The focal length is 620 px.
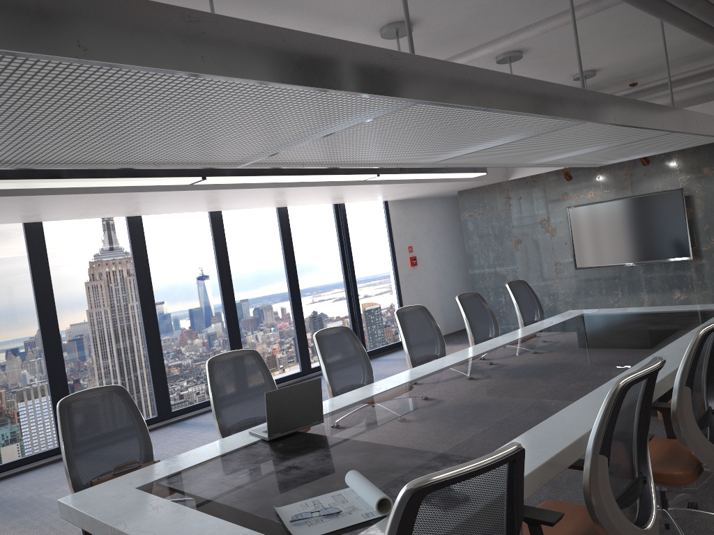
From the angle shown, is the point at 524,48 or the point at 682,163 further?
the point at 682,163

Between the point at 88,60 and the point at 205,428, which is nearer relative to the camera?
the point at 88,60

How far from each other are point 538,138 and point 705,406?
2015 mm

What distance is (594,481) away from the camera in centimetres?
218

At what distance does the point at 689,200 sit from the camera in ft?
26.7

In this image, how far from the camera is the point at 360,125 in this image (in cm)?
295

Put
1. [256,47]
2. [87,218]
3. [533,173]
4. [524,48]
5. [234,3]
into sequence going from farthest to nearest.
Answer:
[533,173] → [87,218] → [524,48] → [234,3] → [256,47]

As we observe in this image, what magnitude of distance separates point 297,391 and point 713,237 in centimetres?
678

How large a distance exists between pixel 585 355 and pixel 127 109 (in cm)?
357

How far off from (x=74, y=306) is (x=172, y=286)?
48.2 inches

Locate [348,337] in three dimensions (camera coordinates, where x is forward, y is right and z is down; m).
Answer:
(4.93, -0.06, 0.56)

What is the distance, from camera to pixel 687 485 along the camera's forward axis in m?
3.05

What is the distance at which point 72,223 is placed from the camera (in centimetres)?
697

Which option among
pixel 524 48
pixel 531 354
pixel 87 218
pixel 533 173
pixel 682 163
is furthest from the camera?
pixel 533 173

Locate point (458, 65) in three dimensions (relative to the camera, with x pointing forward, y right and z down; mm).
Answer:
(2760, 453, -901)

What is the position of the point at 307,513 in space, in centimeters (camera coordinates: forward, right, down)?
(229, -18, 91)

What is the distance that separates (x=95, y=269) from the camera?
7.11 meters

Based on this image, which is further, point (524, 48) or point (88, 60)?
point (524, 48)

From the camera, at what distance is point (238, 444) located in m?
3.46

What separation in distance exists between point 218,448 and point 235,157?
1.61 metres

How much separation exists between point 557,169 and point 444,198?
2827 mm

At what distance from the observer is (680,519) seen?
3.41 meters

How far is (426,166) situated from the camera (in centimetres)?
473
